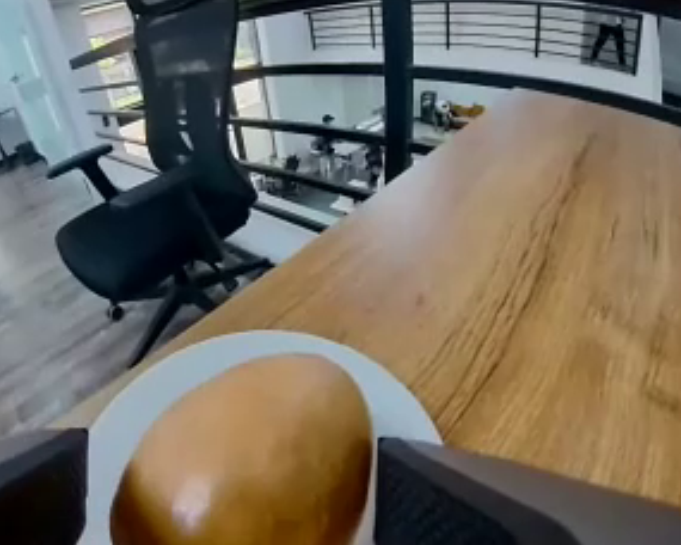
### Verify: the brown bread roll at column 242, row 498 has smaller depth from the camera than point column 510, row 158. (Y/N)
Y

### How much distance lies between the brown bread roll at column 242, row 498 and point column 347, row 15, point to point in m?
7.041 m

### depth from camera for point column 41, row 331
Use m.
1.136 m

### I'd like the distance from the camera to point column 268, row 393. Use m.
0.083 m

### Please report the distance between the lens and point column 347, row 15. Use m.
5.537 m

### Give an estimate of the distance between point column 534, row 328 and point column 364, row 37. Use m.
6.965 m

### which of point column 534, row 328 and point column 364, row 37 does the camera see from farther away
point column 364, row 37

